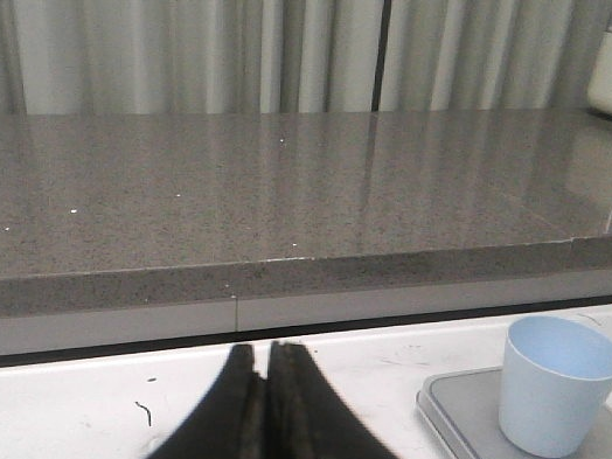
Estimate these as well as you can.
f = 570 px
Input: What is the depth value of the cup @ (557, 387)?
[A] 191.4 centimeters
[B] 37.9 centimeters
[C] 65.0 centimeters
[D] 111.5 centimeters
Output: [B]
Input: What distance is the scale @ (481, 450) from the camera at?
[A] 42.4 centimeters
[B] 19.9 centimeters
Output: [A]
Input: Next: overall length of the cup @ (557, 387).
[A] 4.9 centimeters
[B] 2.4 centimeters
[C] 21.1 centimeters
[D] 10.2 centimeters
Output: [D]
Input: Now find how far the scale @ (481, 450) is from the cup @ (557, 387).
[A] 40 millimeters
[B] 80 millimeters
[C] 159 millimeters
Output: [B]
